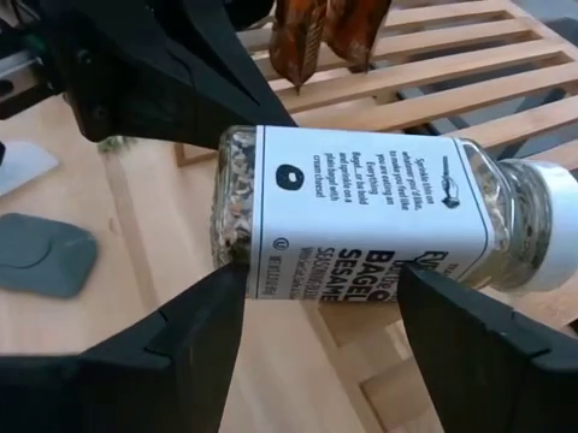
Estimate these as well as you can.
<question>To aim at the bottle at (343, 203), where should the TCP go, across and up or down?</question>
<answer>0.4 centimetres to the right and 2.3 centimetres up in the end effector's frame.</answer>
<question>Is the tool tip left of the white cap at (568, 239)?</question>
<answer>yes</answer>
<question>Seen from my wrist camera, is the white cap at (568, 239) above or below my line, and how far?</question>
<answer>0.7 centimetres up in the wrist view.</answer>
